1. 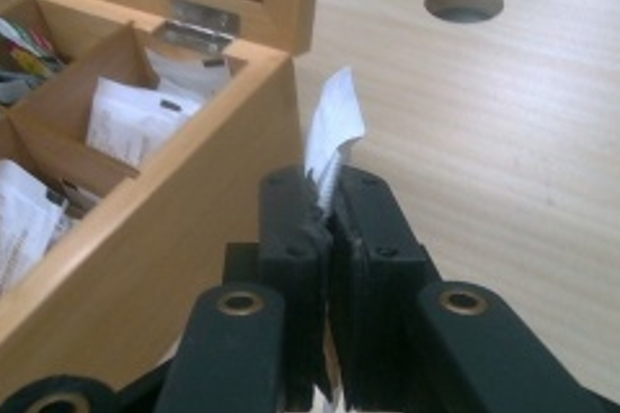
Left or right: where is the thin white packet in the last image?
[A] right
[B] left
B
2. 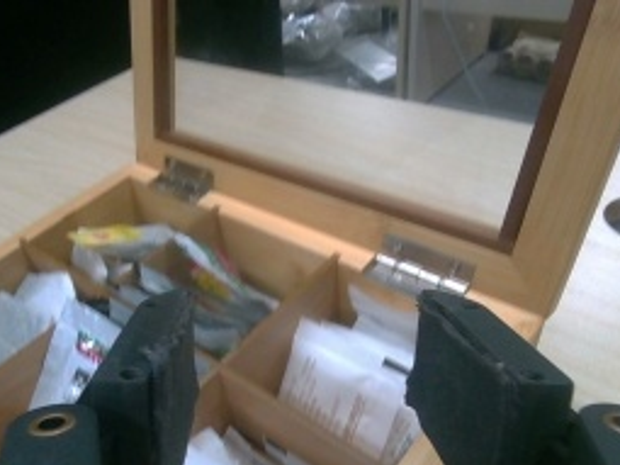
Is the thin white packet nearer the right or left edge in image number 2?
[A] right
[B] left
B
